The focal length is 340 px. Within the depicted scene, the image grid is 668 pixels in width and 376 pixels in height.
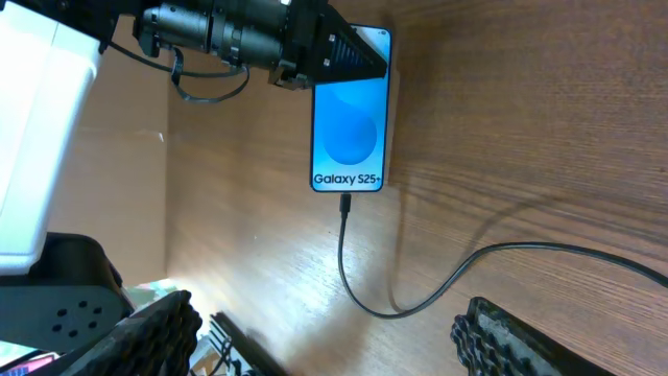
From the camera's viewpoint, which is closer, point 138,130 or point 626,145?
point 626,145

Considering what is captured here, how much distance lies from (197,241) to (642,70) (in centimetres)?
75.2

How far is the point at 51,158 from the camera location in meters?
0.23

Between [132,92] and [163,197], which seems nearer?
[132,92]

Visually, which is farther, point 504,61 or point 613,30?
point 504,61

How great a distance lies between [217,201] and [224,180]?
0.174 ft

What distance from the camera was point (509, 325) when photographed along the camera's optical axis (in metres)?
0.07

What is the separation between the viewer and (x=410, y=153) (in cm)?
33.3

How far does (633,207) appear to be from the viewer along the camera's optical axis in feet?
0.69

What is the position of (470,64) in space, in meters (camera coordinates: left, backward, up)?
(-0.118, -0.286, 0.104)

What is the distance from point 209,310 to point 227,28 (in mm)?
617

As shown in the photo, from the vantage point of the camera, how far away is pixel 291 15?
25.9 centimetres

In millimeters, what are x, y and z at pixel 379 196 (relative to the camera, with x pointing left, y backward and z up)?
(-52, -363, -10)

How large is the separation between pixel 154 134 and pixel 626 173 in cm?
92.3

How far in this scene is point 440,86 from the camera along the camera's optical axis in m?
0.31

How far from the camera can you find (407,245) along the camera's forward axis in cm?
33.7

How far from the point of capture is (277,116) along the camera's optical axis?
1.652 feet

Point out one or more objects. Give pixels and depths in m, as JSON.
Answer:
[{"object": "charger", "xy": [341, 251], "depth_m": 0.399}, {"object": "phone", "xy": [350, 137], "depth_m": 0.326}]
